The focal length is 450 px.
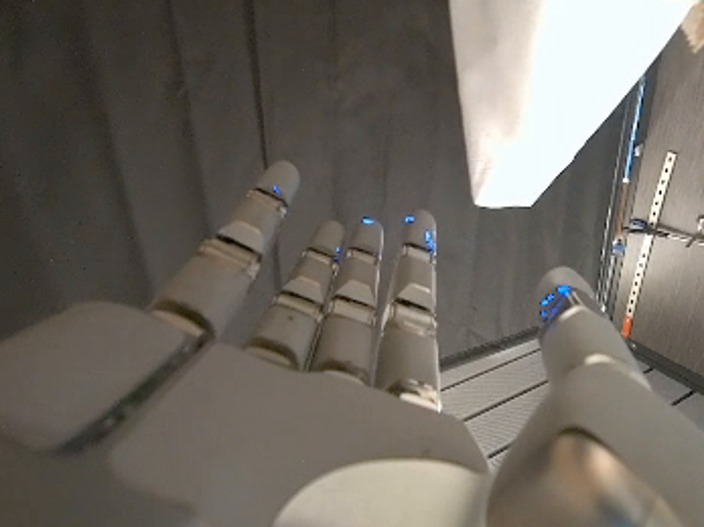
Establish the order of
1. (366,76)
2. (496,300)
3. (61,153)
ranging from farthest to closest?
(496,300) > (366,76) > (61,153)

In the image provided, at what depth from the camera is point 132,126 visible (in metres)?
0.567

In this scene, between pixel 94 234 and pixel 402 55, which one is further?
pixel 402 55

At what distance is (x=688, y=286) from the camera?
191.9 cm

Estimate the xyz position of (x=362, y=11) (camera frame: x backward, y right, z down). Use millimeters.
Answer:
(-633, 18, -323)

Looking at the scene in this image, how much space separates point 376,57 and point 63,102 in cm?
38.2

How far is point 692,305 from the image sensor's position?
75.67 inches

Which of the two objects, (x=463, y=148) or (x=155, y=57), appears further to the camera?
(x=463, y=148)

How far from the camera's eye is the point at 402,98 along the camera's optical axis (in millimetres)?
692

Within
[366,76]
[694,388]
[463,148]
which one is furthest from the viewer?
[694,388]

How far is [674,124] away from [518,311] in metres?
1.502

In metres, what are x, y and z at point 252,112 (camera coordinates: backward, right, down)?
(-0.613, -0.124, -0.182)

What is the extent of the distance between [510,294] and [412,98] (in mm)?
432

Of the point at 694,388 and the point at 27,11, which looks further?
the point at 694,388

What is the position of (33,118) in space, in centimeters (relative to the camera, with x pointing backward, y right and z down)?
(-52.9, -32.9, -14.1)

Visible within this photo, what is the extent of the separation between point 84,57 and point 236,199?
209 mm

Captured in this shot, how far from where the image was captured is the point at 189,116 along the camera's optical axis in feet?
1.924

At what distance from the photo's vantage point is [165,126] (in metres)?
0.579

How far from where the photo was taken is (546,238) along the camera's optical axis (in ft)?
2.968

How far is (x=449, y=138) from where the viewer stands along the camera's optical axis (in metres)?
0.746

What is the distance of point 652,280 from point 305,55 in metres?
2.153

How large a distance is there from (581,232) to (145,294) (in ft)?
2.738

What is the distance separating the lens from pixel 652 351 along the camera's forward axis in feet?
7.108
